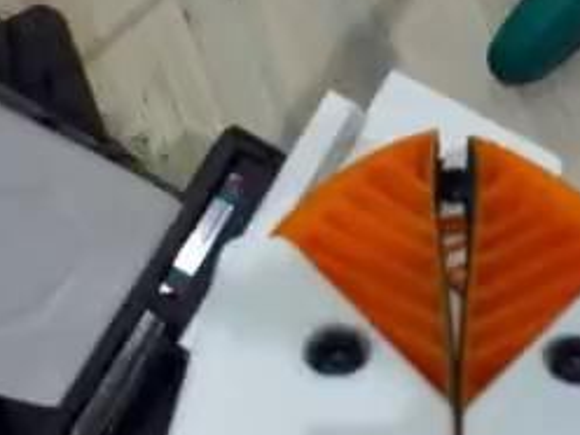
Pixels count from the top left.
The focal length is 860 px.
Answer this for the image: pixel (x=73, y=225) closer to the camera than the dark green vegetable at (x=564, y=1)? Yep
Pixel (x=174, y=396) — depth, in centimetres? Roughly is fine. 24 cm
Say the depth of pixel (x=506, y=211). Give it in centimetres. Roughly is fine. 14 cm
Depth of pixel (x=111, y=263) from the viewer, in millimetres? 209 mm
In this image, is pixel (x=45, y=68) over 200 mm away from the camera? Yep
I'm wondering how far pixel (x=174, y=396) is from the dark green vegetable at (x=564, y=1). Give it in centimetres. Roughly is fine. 23 cm
